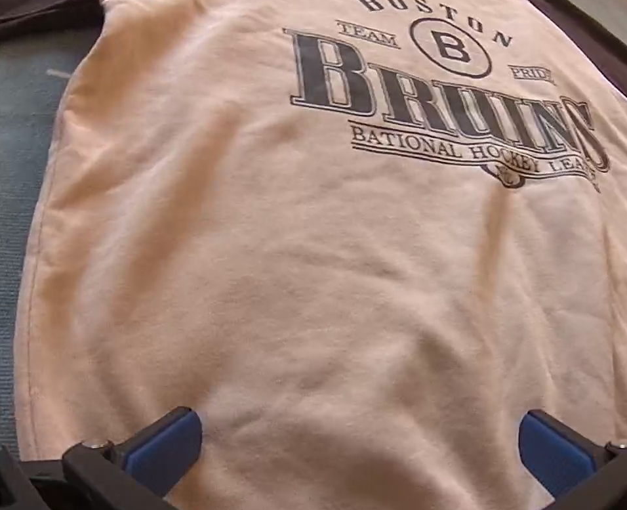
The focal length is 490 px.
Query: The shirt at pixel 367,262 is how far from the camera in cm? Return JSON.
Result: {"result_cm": 19.4}
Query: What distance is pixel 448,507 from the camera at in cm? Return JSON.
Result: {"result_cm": 15.5}
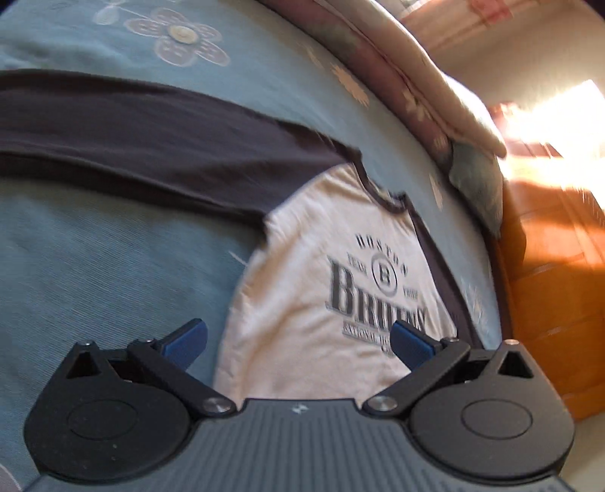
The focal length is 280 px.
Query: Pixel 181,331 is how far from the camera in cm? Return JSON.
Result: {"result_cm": 11.8}
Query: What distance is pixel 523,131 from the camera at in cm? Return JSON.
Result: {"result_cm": 111.0}
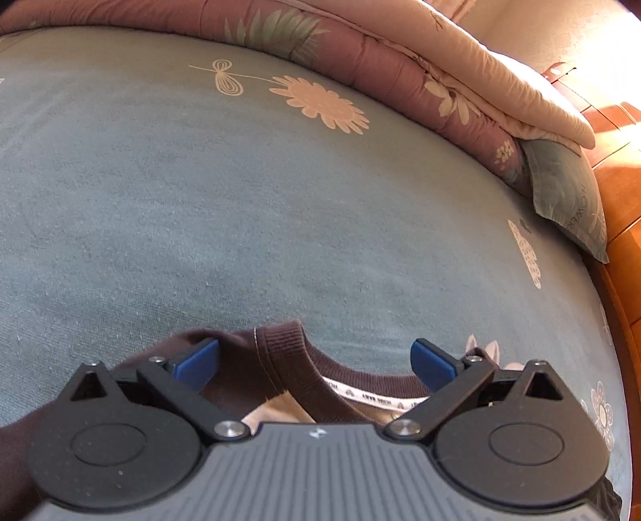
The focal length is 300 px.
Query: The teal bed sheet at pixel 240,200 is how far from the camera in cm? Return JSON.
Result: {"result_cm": 20.8}
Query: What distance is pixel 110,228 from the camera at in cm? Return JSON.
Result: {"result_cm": 15.2}
